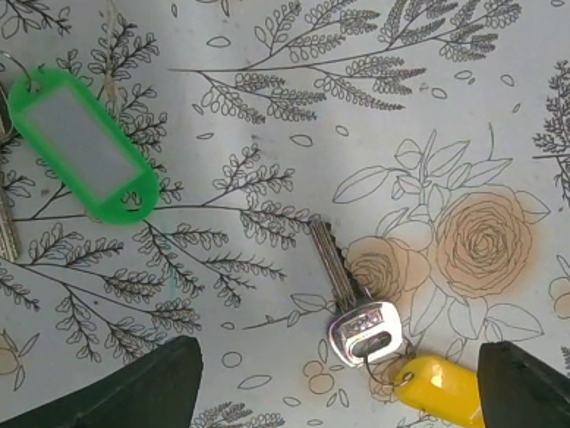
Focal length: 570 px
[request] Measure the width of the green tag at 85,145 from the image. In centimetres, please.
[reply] 2.3 centimetres
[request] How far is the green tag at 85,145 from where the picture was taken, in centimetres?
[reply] 16.0 centimetres
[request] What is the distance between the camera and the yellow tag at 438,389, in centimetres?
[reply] 20.3 centimetres
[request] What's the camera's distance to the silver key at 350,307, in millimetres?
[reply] 194 millimetres
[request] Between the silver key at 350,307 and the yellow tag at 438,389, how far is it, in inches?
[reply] 1.7 inches
